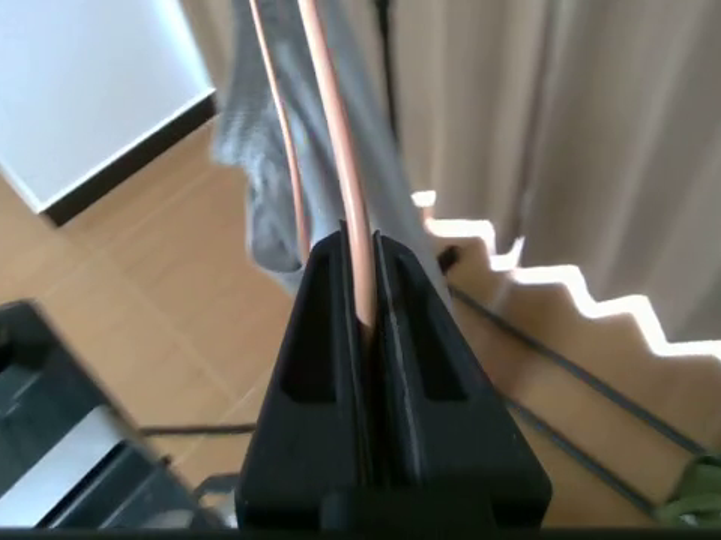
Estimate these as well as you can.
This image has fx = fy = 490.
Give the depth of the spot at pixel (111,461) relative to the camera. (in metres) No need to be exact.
The spot at pixel (111,461) sits 0.42 metres from the camera.

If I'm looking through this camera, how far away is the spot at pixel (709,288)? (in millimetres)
The distance from the camera to the spot at pixel (709,288) is 1028 millimetres.

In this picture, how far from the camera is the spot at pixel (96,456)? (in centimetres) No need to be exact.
Looking through the camera, the spot at pixel (96,456) is about 41 centimetres away.

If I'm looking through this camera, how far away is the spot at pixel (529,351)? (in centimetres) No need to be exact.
Measured from the camera, the spot at pixel (529,351) is 111 centimetres away.

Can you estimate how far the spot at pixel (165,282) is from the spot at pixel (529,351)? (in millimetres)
The distance from the spot at pixel (529,351) to the spot at pixel (165,282) is 1038 millimetres.

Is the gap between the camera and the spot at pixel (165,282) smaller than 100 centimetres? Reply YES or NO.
NO

